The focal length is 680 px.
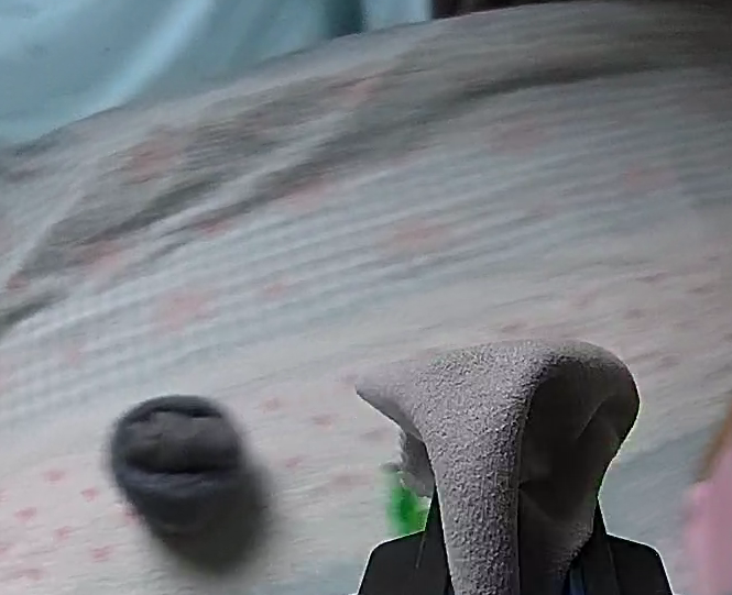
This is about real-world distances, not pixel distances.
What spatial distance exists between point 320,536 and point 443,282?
22.1 centimetres

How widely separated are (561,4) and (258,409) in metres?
0.567

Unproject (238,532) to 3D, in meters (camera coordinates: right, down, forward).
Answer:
(-0.090, 0.153, 0.427)

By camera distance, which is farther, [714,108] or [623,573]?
[714,108]

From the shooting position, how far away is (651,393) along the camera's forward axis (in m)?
0.442

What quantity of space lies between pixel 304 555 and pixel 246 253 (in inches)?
10.63

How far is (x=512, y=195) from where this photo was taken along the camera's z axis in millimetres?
581

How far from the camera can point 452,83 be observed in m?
0.653

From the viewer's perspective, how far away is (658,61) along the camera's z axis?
0.681m

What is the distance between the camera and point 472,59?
2.187 feet

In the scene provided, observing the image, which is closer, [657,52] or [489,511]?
[489,511]

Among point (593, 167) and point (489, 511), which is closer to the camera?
point (489, 511)

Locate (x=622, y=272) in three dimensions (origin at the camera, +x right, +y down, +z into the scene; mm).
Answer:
(204, -22, 514)

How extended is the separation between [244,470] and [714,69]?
0.661 m

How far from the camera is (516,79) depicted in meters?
0.660

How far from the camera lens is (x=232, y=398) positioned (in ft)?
1.614

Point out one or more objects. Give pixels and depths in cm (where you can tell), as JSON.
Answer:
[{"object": "light grey cloth", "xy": [505, 480], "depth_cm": 9.4}, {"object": "dark grey rolled sock", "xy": [181, 469], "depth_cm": 40.3}, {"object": "green packet", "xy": [406, 507]}]

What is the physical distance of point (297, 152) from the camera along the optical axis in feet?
2.044
